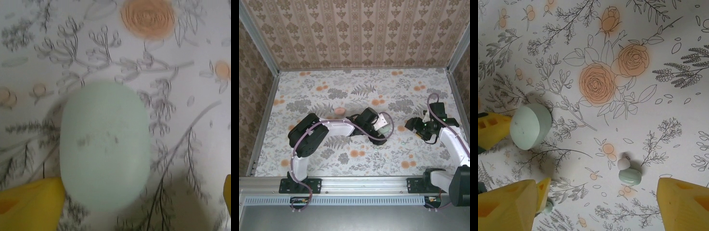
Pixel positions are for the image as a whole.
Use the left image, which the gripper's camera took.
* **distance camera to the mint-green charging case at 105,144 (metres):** 0.083
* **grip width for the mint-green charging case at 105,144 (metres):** 0.041
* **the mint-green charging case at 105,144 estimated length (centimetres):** 6.0
